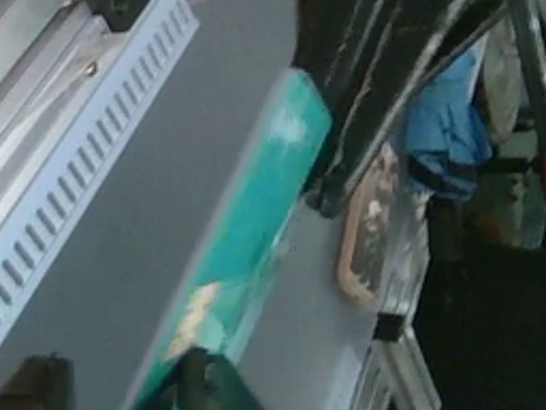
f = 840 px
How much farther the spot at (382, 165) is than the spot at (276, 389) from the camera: 0.15 m.
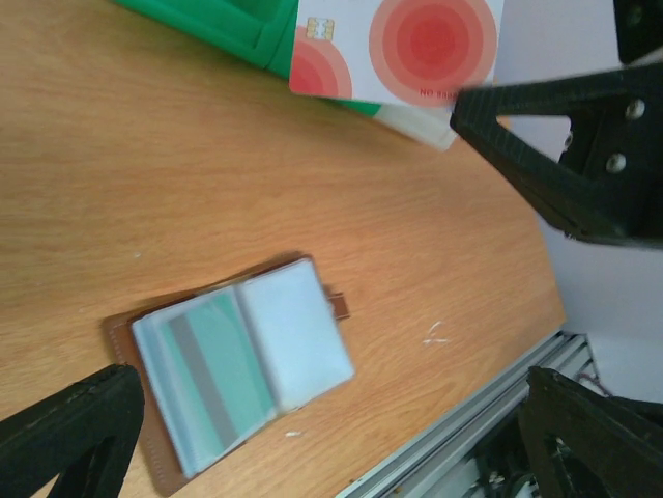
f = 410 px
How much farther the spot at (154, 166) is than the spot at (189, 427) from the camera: 0.04 m.
